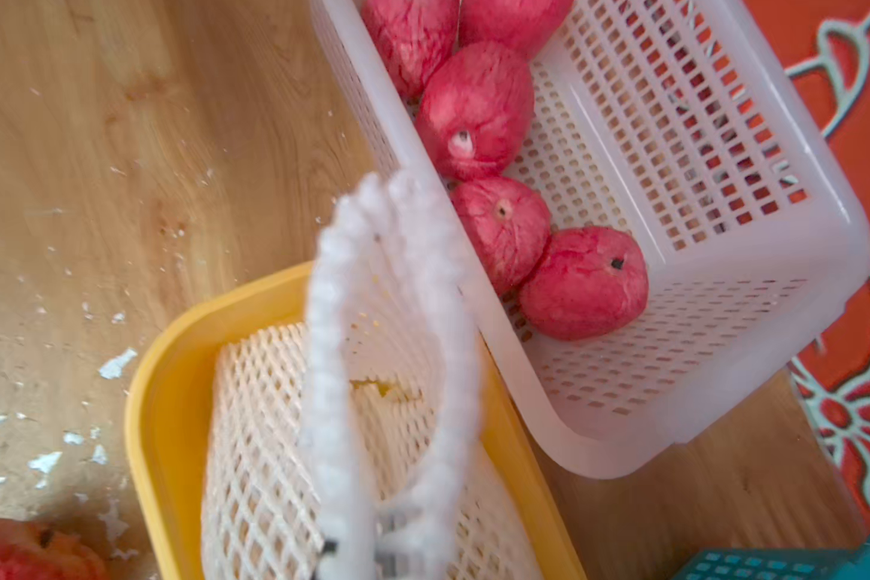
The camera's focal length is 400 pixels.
Question: How far away from the viewer does the small round pinkish-red apple at [585, 288] sit (m)? Leave out the unit.
Answer: 0.231

Question: Where is the yellow tray at [150, 418] left-right relative to the gripper fingers, and how far (m)? Leave out the unit. Positive means right.
Answer: -0.096

Question: left/right distance from the fingertips to the small round pinkish-red apple at [585, 288]
Measure in m. Leave out the unit. Positive means right.
Answer: 0.119

Question: How far must you still advance to be level with the yellow tray at [150, 418] (m)? Leave out the unit.
Answer: 0.067

